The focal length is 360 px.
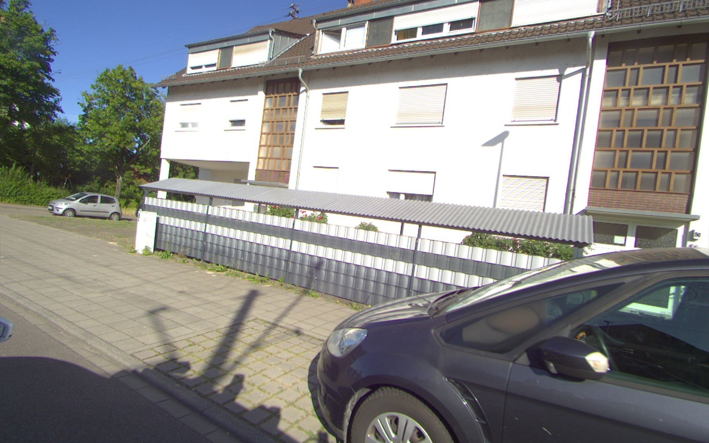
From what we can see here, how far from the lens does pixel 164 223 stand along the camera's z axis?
9040 mm

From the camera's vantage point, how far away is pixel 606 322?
9.66 feet

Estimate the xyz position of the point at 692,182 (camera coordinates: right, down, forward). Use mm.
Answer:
(7974, -1126, 8649)

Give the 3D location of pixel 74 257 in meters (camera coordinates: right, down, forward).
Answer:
(-6.12, 0.54, 7.91)

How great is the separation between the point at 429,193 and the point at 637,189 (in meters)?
5.40

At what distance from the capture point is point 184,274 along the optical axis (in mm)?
7268

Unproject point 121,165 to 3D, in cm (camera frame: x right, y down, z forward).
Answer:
(-1930, -517, 2997)

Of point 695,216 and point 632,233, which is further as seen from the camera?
point 632,233

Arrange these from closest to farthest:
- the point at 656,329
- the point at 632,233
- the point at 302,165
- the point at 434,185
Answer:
the point at 656,329
the point at 632,233
the point at 434,185
the point at 302,165

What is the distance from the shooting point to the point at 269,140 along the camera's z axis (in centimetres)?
1566

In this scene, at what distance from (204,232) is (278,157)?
28.5 feet

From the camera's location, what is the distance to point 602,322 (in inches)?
114

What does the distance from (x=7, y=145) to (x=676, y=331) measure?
40043 mm

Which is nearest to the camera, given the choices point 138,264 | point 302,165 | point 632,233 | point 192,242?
point 138,264

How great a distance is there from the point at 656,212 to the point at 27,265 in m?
13.3

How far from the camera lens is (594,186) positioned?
9600mm

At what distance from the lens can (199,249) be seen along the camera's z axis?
831cm

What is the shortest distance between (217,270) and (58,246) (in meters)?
4.56

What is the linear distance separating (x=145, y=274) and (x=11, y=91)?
27406 millimetres

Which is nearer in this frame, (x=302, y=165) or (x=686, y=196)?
(x=686, y=196)

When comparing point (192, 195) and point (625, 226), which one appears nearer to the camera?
point (192, 195)

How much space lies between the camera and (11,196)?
79.3 ft

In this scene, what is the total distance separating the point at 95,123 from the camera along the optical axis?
2668cm
